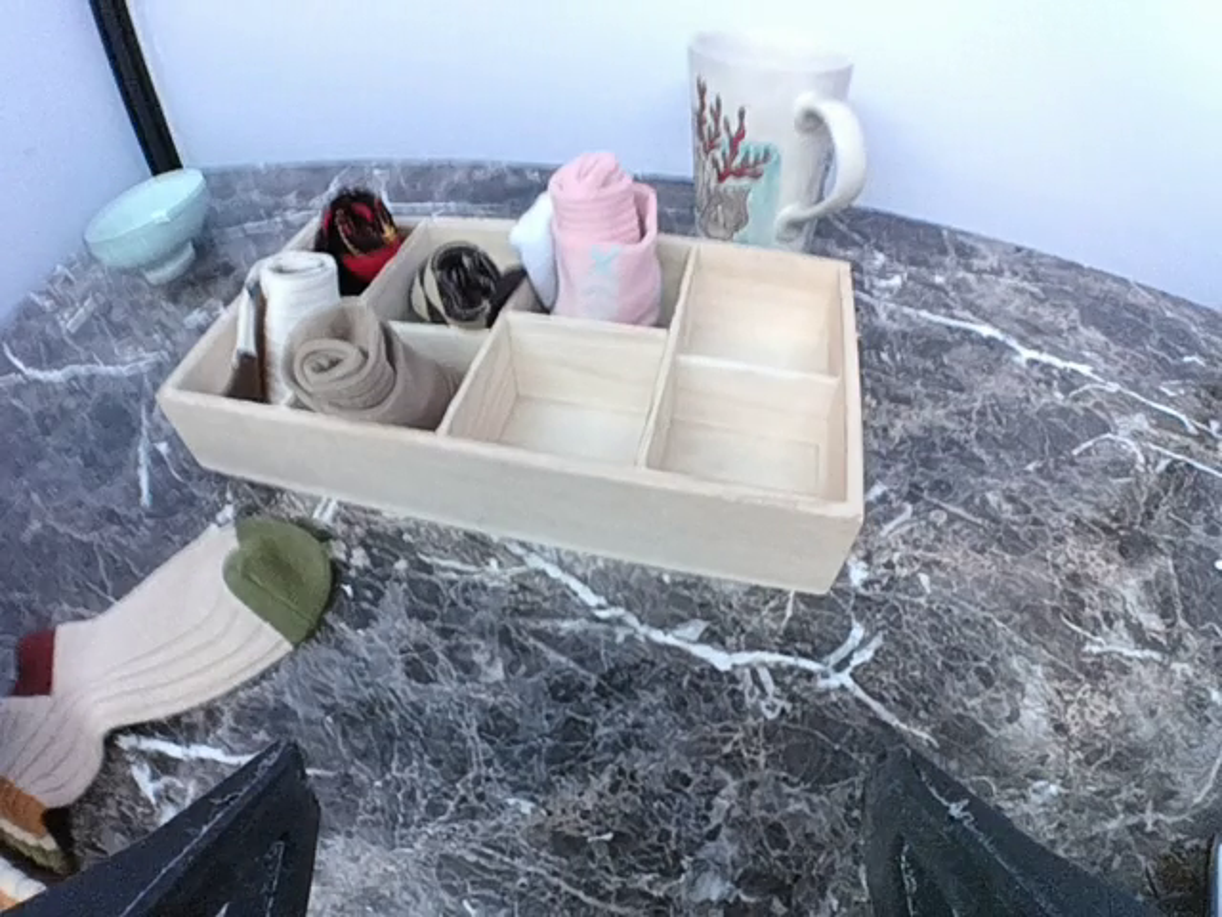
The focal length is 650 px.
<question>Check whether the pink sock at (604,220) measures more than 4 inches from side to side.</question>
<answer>No.</answer>
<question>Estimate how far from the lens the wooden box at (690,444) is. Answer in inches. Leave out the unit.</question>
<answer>11.3</answer>
